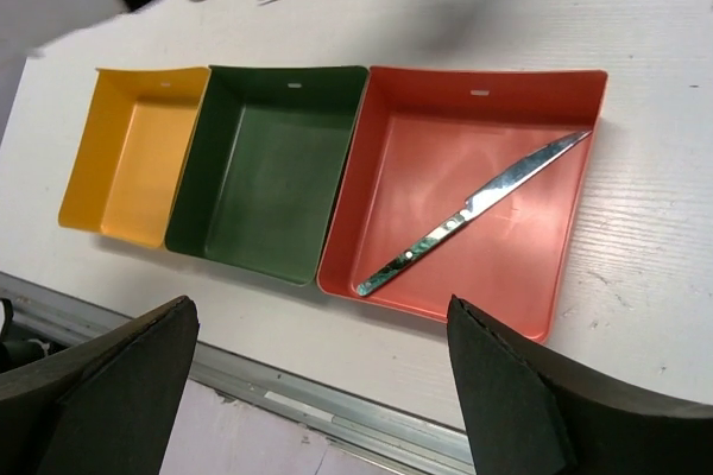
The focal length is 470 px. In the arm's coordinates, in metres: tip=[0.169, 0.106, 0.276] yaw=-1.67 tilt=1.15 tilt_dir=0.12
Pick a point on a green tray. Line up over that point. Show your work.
Green tray: at (270, 164)
Going straight down, the gripper lands at: (472, 337)
Gap right in the image: about -0.204 m
Gap up in the image: about 0.187 m
Image right, in the arm's axes = (cos(yaw), sin(yaw)) = (cos(-1.67), sin(-1.67)) = (-0.099, -0.995)
Image up, in the arm's axes = (-sin(yaw), cos(yaw)) = (0.995, -0.099)
Move = gap right * image right + gap up * image up = -0.204 * (-0.099, -0.995) + 0.187 * (0.995, -0.099) = (0.206, 0.184) m
Goal = tip + move = (0.169, 0.106) + (0.206, 0.184) = (0.375, 0.290) m
Length of the move = sqrt(0.206^2 + 0.184^2) = 0.276 m
Lined up before moving (within 0.02 m)? 0.276 >= 0.02, so no
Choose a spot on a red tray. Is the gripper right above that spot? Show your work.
Red tray: at (436, 139)
Going straight down, the gripper lands at: (472, 337)
Gap right in the image: about -0.022 m
Gap up in the image: about 0.180 m
Image right, in the arm's axes = (cos(yaw), sin(yaw)) = (cos(-1.67), sin(-1.67)) = (-0.099, -0.995)
Image up, in the arm's axes = (-sin(yaw), cos(yaw)) = (0.995, -0.099)
Move = gap right * image right + gap up * image up = -0.022 * (-0.099, -0.995) + 0.180 * (0.995, -0.099) = (0.181, 0.004) m
Goal = tip + move = (0.169, 0.106) + (0.181, 0.004) = (0.350, 0.110) m
Length of the move = sqrt(0.181^2 + 0.004^2) = 0.181 m
Lined up (within 0.02 m)? 0.181 >= 0.02, so no
